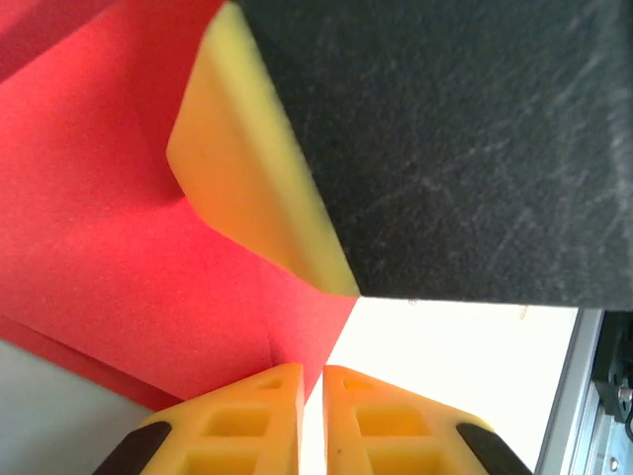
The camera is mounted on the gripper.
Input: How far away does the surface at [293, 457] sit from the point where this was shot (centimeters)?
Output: 6.3 cm from the camera.
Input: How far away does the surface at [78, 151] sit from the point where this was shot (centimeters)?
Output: 6.7 cm from the camera.
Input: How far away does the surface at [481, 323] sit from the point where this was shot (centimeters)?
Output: 16.4 cm from the camera.
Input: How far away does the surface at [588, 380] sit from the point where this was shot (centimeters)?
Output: 26.8 cm from the camera.
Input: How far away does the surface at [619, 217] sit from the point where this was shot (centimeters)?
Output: 2.9 cm from the camera.
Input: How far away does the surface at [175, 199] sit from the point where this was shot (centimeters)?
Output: 7.9 cm from the camera.
